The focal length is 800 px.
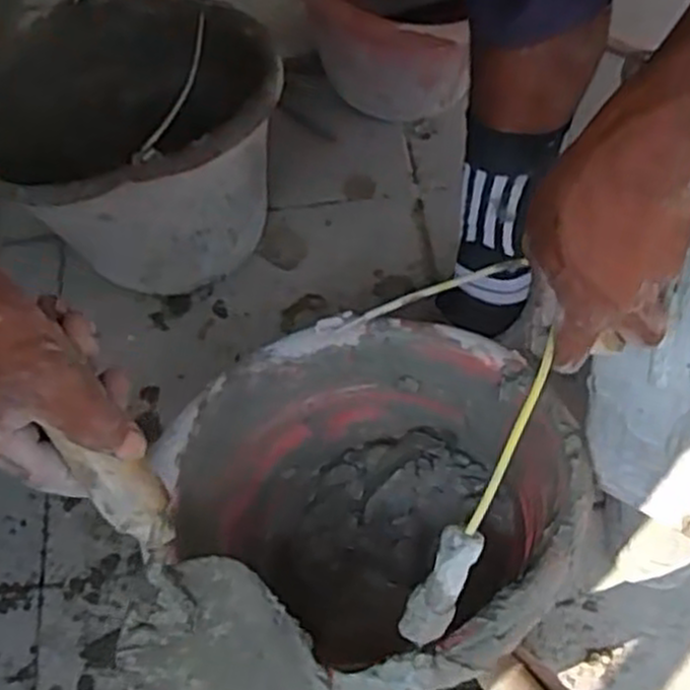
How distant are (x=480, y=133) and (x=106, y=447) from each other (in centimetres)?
42.3

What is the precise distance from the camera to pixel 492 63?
2.004 feet

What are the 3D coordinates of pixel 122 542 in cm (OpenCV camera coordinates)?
(-20.1, 18.1, 73.4)

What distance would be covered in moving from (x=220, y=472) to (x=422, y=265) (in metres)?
0.360

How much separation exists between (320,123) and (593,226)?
67.5 centimetres

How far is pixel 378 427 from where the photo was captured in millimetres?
672

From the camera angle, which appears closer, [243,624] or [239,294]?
[243,624]

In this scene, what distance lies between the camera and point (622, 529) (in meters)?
0.653

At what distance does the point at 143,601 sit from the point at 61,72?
1.880 feet

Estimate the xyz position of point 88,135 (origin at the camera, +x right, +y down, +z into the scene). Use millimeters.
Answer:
(-250, -204, 840)

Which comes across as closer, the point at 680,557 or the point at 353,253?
the point at 680,557

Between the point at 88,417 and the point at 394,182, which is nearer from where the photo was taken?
the point at 88,417

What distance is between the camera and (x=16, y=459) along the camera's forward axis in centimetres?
40.1

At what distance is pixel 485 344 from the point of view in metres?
0.584

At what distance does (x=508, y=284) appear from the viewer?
0.737 m

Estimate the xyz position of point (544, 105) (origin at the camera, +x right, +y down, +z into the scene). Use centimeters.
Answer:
(15.3, -18.0, 61.0)

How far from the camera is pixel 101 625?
701mm

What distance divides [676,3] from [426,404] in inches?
29.46

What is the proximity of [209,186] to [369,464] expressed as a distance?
11.77 inches

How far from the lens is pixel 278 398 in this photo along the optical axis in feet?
2.053

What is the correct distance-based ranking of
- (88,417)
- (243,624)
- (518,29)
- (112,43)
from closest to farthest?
(88,417) < (243,624) < (518,29) < (112,43)

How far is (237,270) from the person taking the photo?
34.34 inches

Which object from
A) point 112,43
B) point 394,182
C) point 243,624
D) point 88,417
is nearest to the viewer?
point 88,417
